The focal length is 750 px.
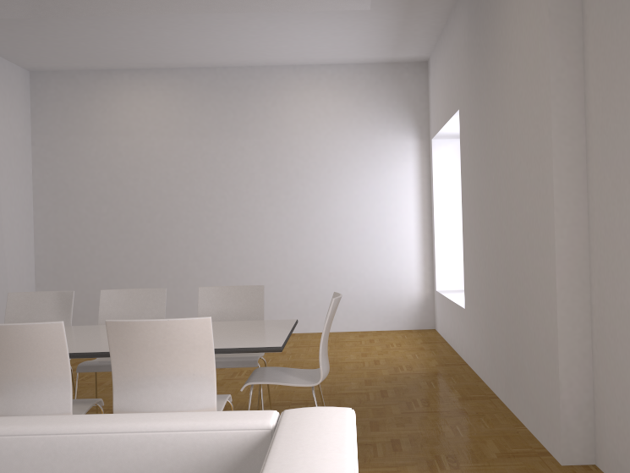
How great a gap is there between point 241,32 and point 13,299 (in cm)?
403

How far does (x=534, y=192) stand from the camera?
4.38 metres

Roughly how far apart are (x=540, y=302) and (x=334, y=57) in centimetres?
583

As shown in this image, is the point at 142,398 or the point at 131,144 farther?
the point at 131,144

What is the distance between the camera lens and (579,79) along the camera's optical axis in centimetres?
397

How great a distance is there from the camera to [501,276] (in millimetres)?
5405

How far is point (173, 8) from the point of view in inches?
264

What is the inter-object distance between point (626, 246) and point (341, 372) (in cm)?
390

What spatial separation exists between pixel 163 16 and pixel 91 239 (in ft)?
11.6

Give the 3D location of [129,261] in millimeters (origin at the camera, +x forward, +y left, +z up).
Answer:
(9911, 2402, -318)

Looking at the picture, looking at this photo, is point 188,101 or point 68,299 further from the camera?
point 188,101

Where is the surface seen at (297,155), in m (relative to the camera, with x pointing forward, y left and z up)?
(9.81, 0.23, 1.06)

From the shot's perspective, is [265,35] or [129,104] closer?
[265,35]

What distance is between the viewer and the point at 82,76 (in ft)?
32.6

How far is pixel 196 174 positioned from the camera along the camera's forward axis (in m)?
9.86

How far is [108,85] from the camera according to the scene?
9910 mm

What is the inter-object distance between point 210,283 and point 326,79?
3055 millimetres

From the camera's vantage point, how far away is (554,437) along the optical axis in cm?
412

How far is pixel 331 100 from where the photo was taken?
9.79 meters

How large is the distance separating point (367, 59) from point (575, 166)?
595 centimetres

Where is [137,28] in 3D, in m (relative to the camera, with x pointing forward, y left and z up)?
(7.98, 1.86, 2.19)

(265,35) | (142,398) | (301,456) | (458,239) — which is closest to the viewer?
(301,456)

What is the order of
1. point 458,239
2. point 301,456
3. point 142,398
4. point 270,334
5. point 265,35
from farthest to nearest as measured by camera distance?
point 458,239 > point 265,35 > point 270,334 > point 142,398 > point 301,456
